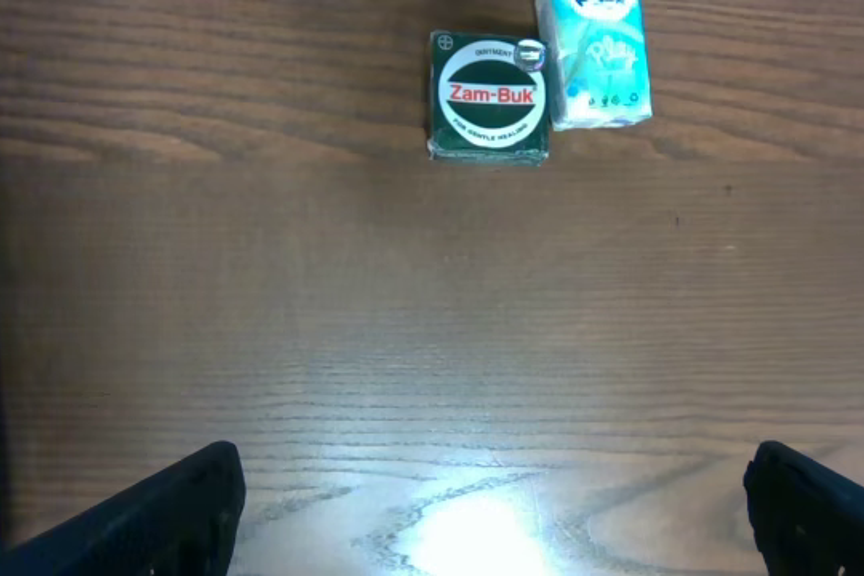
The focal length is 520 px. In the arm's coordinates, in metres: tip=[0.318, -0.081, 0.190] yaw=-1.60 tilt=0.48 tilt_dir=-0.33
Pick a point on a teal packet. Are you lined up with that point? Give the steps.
Teal packet: pixel (592, 29)
Spot straight below the gripper: (435, 348)
Error right in the image: about 0.077 m
Error up in the image: about 0.168 m
Image right, in the arm's axes = (cos(yaw), sin(yaw)) = (cos(-1.60), sin(-1.60)) = (-0.029, -1.000)
Image up, in the arm's axes = (-sin(yaw), cos(yaw)) = (1.000, -0.029)
Move = error right * image right + error up * image up = 0.077 * (-0.029, -1.000) + 0.168 * (1.000, -0.029) = (0.166, -0.082) m
Goal = tip + move = (0.318, -0.081) + (0.166, -0.082) = (0.484, -0.163) m
Distance to move = sqrt(0.166^2 + (-0.082)^2) = 0.185 m
Lined up (within 0.02 m)? 0.185 >= 0.02, so no
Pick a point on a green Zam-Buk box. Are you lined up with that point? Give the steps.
Green Zam-Buk box: pixel (490, 103)
Spot straight below the gripper: (435, 348)
Error right in the image: about 0.025 m
Error up in the image: about 0.131 m
Image right, in the arm's axes = (cos(yaw), sin(yaw)) = (cos(-1.60), sin(-1.60)) = (-0.029, -1.000)
Image up, in the arm's axes = (-sin(yaw), cos(yaw)) = (1.000, -0.029)
Move = error right * image right + error up * image up = 0.025 * (-0.029, -1.000) + 0.131 * (1.000, -0.029) = (0.130, -0.029) m
Goal = tip + move = (0.318, -0.081) + (0.130, -0.029) = (0.448, -0.110) m
Distance to move = sqrt(0.130^2 + (-0.029)^2) = 0.133 m
Lined up (within 0.02 m)? 0.133 >= 0.02, so no
